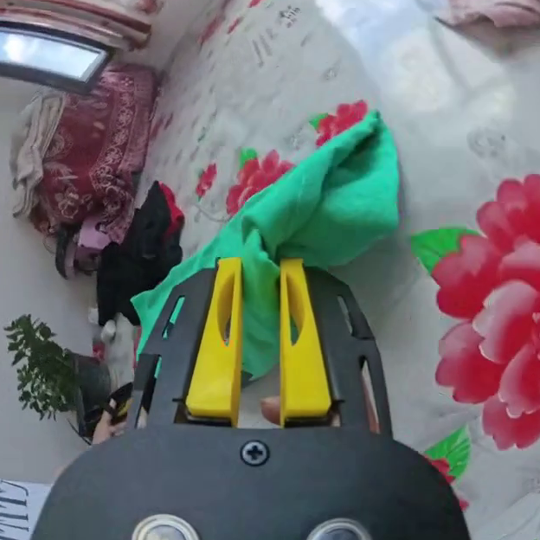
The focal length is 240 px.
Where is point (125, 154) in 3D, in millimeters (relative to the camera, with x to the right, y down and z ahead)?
(-628, -512, 883)

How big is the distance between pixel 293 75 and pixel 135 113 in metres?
1.046

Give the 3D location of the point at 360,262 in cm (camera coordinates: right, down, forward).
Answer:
(8.3, -0.7, 21.6)

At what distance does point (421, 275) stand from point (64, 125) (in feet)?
4.423

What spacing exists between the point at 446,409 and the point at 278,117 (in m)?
0.401

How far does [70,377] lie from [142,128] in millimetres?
1105

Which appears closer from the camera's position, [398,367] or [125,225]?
[398,367]

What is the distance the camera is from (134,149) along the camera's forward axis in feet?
2.985

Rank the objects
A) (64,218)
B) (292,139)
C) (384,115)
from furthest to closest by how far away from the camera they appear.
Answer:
(64,218), (292,139), (384,115)

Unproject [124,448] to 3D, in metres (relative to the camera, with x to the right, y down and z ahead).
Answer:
(-0.033, 0.042, 0.041)

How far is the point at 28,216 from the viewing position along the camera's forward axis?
35.45 inches

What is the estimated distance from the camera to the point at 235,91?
44.2 centimetres

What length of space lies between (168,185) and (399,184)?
60.1 cm

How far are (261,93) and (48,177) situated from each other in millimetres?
939

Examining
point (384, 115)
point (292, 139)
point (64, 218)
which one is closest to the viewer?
point (384, 115)

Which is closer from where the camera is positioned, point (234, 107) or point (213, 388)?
point (213, 388)

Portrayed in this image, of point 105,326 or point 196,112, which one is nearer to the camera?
point 196,112

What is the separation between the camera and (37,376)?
0.561 m

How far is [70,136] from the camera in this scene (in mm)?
751

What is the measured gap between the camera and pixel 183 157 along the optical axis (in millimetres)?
576

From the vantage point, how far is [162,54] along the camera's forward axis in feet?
3.121

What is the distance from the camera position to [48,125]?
27.05 inches

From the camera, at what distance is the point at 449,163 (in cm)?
16.4
